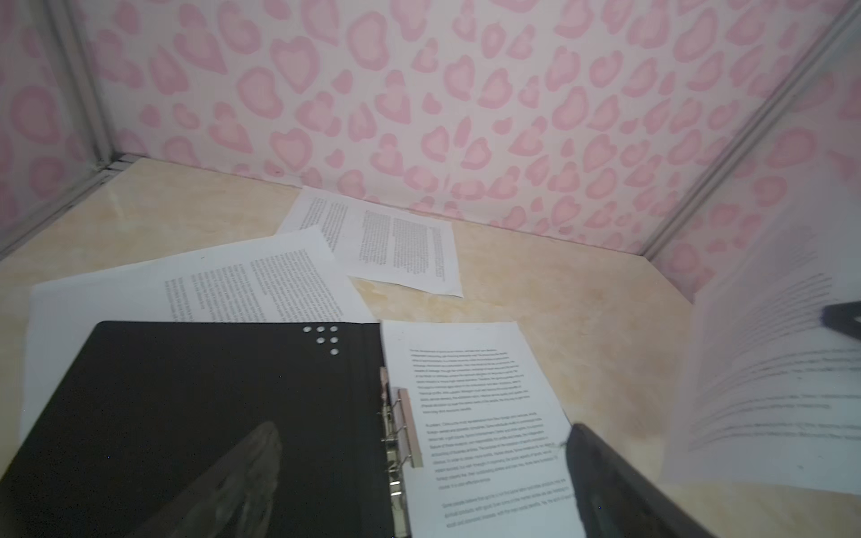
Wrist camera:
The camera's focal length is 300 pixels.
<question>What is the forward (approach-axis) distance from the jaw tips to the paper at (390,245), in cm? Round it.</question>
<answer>41 centimetres</answer>
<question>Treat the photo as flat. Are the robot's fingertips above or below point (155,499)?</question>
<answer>above</answer>
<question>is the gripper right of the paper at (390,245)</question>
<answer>yes</answer>
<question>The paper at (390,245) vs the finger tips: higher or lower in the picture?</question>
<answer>higher</answer>
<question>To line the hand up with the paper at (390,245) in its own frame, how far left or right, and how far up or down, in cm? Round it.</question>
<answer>4 centimetres left, then 11 centimetres down</answer>
